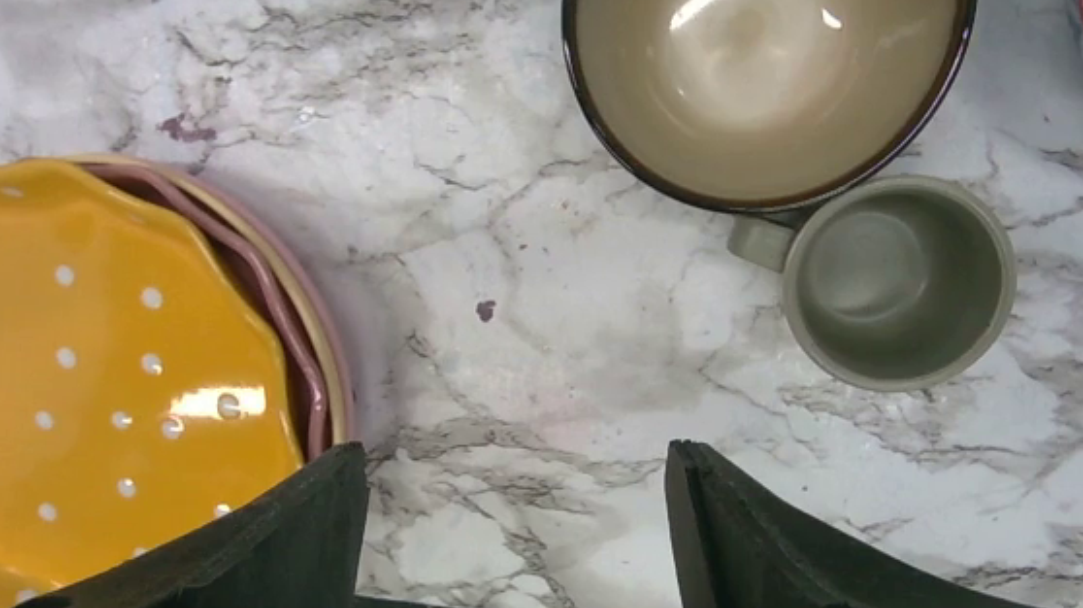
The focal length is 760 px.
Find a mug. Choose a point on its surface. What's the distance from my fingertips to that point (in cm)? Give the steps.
Where the fingertips would meet: pixel (519, 463), depth ≈ 14.9 cm
Mug: pixel (899, 278), depth ≈ 27.4 cm
Forward = object depth - fingertip depth = 27.4 - 14.9 = 12.5 cm
Right of the fingertips ≈ 13.3 cm
Down from the fingertips ≈ -5.0 cm
Straight-line distance = √(forward² + right² + down²) = √(12.5² + 13.3² + (-5.0)²) = 18.9 cm
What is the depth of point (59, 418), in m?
0.30
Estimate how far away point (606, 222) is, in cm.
29.4
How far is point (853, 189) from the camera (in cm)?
22.4
